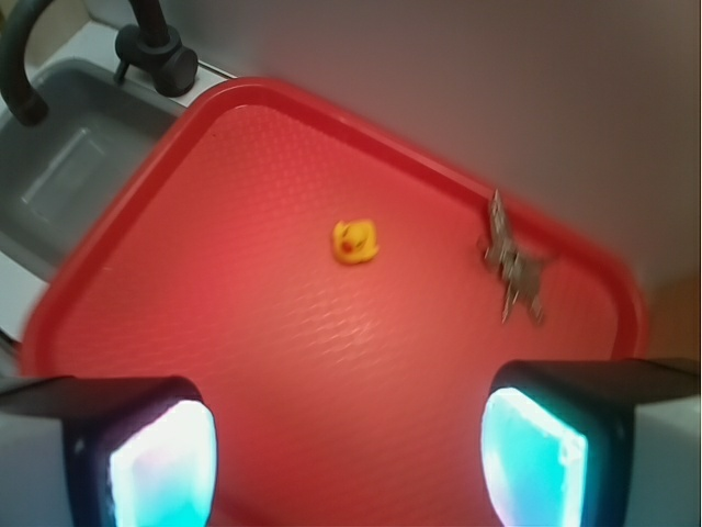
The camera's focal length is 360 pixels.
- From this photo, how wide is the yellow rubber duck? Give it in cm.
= 3.1
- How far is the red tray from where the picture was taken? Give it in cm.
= 24.8
